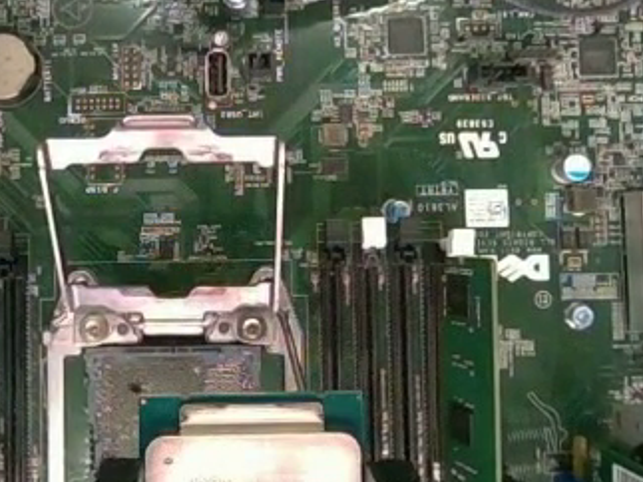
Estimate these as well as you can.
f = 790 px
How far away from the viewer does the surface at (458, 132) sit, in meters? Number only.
0.245
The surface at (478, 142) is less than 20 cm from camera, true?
No
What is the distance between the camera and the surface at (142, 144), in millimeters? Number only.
229
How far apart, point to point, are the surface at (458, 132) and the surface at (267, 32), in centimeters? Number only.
6.5
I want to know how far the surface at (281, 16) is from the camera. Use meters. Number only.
0.238
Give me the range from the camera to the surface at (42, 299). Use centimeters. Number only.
22.9
